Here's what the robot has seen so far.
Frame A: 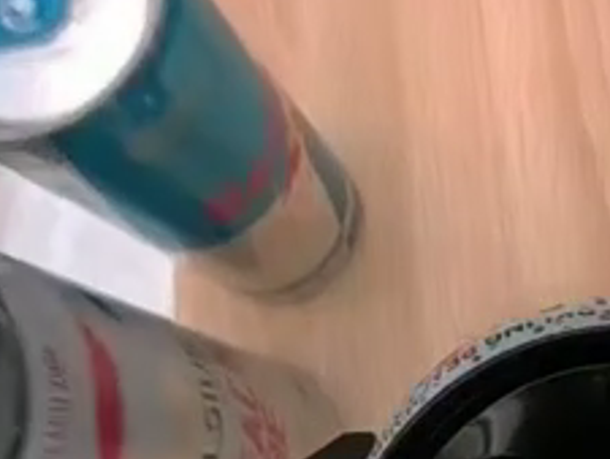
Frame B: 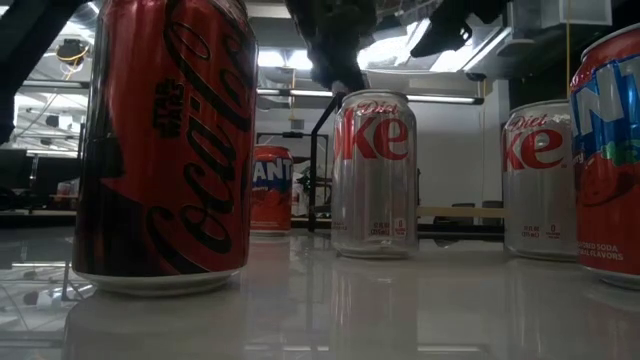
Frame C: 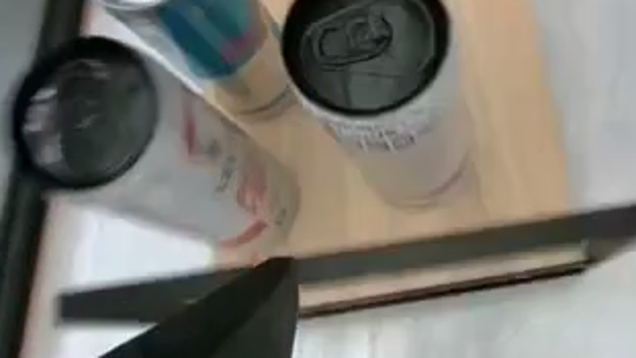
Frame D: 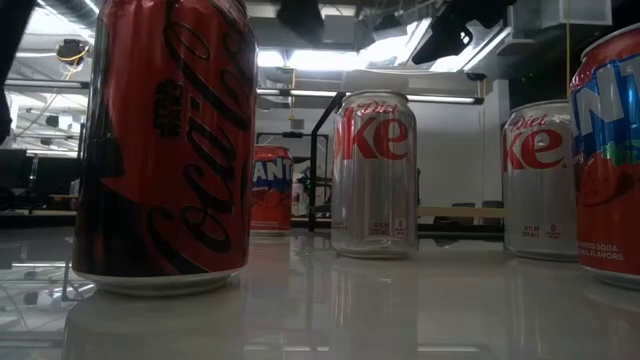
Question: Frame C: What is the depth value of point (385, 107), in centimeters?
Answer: 19.8

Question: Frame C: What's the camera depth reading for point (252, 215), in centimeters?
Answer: 30.9

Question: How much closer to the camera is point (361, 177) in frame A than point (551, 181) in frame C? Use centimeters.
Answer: 4.6

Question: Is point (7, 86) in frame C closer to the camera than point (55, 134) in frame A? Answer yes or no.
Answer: No

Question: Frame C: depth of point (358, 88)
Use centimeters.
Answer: 20.2

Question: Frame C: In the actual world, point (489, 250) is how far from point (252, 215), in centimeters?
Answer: 13.6

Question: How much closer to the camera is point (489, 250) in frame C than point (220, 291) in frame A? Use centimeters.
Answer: 8.7

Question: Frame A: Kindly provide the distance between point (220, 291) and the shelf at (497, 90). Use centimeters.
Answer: 10.8

